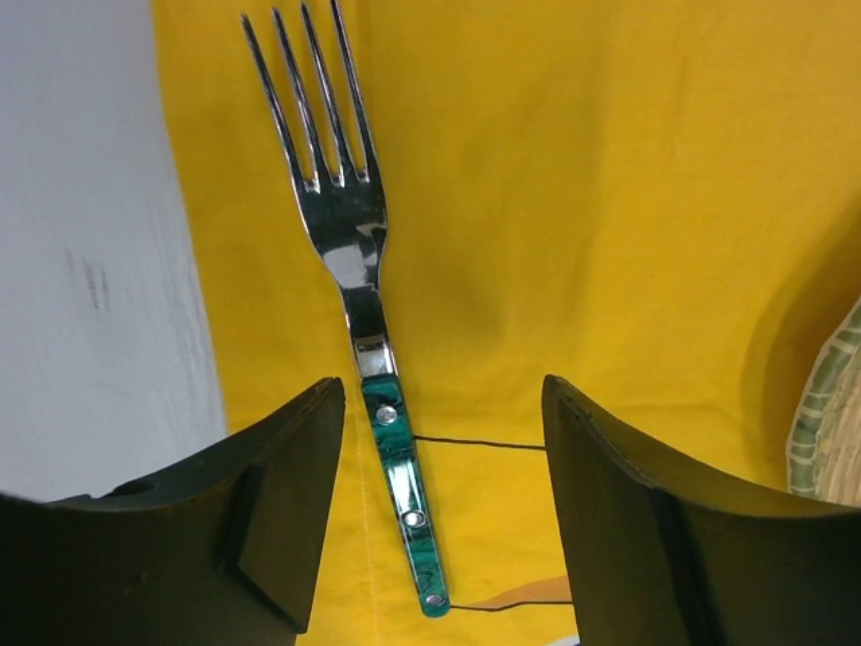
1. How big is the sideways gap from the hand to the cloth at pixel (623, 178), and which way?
5.2 centimetres to the right
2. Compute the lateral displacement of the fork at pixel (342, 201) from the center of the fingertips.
2.7 centimetres to the left
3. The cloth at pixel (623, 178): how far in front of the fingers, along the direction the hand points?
about 4.8 centimetres
